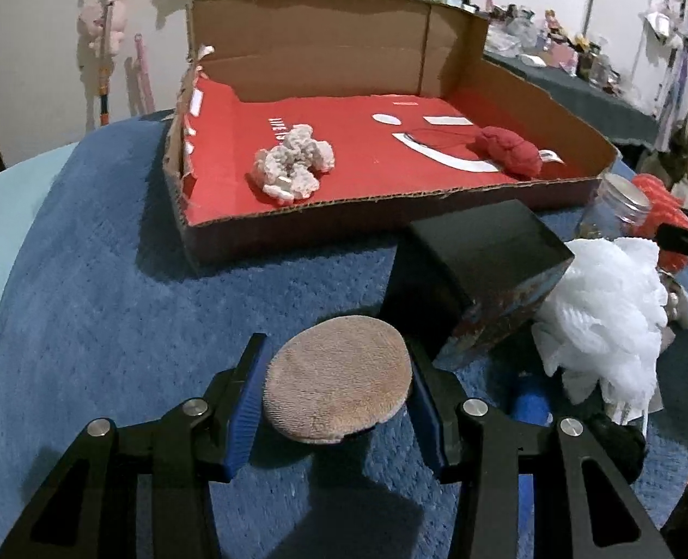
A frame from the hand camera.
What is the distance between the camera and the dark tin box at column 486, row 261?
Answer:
That's 10.8 centimeters.
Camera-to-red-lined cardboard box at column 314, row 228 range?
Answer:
Roughly 17.3 centimeters.
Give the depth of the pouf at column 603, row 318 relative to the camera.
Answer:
I'd say 10.9 centimeters.
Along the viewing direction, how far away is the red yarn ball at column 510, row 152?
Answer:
I'd estimate 26.8 centimeters.
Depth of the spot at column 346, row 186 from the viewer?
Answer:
23.2 centimeters.
